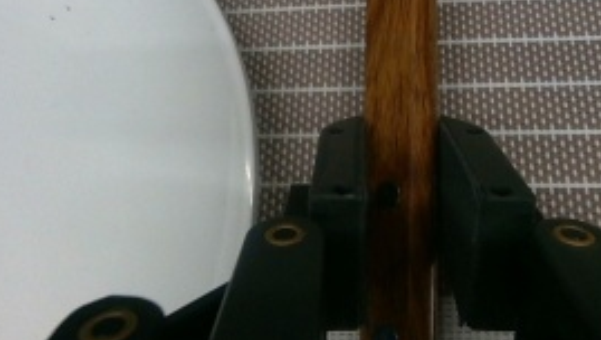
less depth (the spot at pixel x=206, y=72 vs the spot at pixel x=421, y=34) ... the spot at pixel x=421, y=34
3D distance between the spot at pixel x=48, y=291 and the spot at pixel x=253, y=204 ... 5.8cm
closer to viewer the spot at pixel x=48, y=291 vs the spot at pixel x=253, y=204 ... the spot at pixel x=253, y=204
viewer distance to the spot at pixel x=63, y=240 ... 12.6cm
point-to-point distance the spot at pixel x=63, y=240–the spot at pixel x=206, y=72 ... 5.4cm
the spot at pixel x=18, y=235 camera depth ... 12.9cm
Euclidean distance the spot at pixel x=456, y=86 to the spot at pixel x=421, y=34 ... 2.9cm
